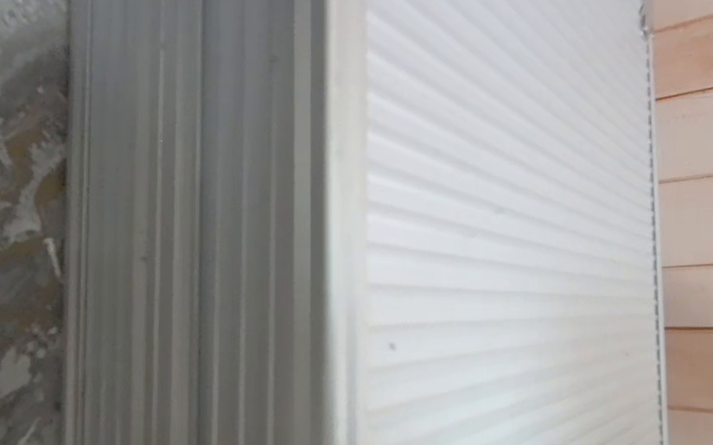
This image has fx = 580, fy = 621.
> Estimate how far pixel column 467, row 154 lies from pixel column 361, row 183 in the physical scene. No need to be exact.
~4 cm
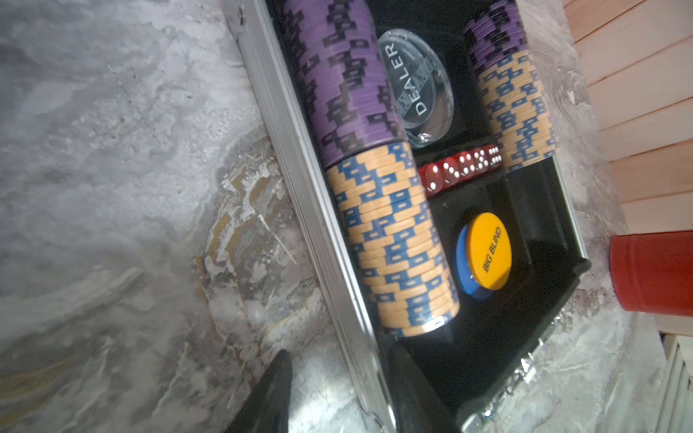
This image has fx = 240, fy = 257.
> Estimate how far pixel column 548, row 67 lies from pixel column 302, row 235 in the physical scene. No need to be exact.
~37 cm
